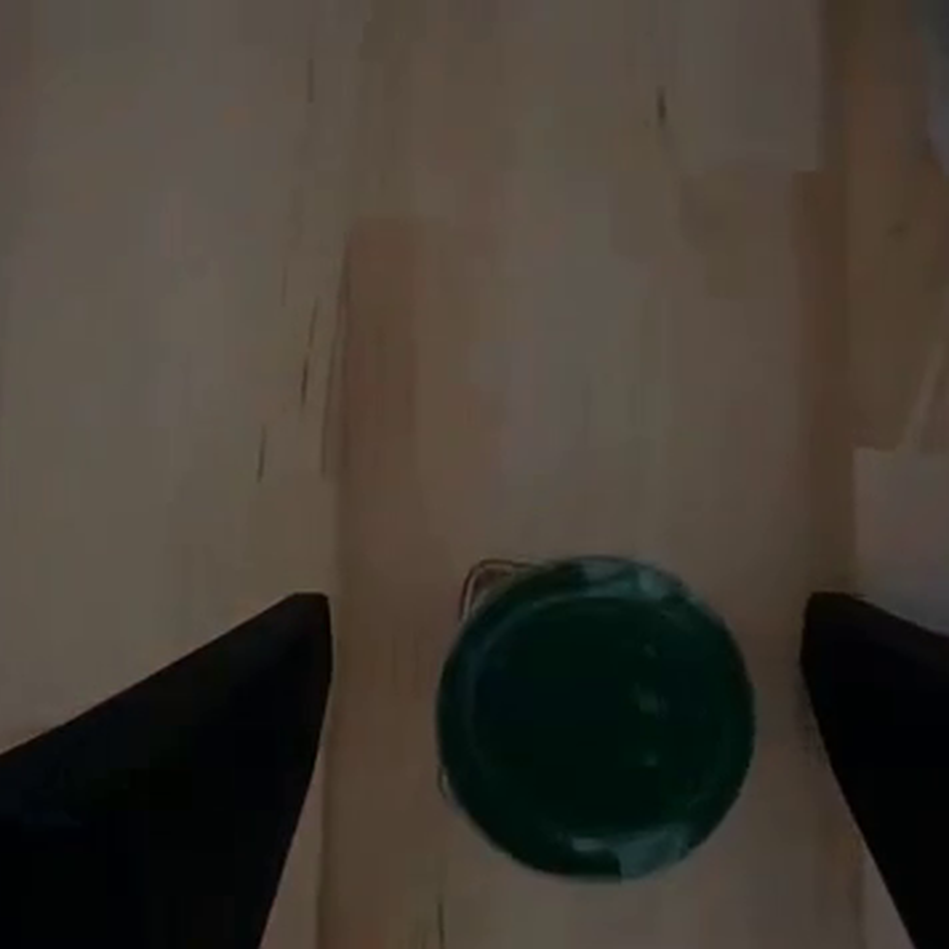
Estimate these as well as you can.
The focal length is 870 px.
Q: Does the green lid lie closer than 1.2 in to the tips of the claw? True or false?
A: true
